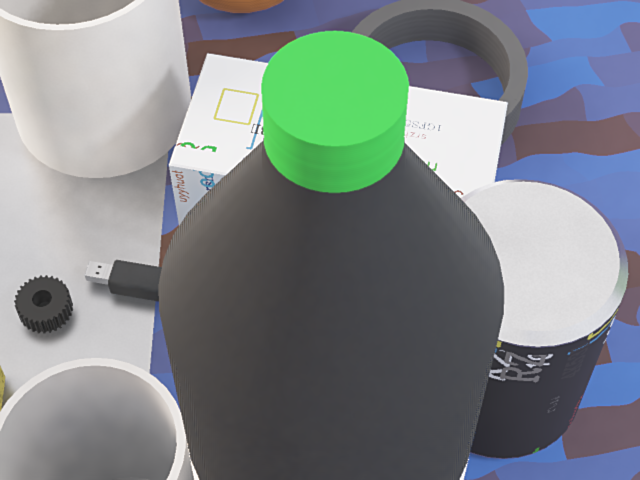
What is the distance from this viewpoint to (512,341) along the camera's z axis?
45.6 centimetres

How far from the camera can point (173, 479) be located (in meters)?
0.426

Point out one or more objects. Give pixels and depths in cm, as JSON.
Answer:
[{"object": "gear", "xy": [47, 313], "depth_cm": 57.1}, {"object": "bottle", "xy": [331, 289], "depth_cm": 27.6}]

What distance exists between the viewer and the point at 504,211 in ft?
1.581

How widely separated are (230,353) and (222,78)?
287 mm

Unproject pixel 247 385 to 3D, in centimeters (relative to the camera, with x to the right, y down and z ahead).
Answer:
(-1.7, 3.4, 29.5)

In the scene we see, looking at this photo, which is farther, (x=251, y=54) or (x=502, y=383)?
(x=251, y=54)

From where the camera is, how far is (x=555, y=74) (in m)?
0.662

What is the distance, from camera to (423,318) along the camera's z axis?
28.8cm

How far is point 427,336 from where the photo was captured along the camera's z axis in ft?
0.955

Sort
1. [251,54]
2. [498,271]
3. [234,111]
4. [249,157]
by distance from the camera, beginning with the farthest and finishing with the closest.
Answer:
[251,54] → [234,111] → [498,271] → [249,157]

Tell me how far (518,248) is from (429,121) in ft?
0.322

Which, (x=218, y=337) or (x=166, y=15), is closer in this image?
(x=218, y=337)

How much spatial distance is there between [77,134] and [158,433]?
17.5cm

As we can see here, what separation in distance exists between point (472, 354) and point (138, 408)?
20.2 cm

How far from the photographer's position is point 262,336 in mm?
287

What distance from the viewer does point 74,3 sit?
642mm

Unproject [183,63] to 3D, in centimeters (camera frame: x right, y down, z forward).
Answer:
(-6.6, -8.6, 61.5)
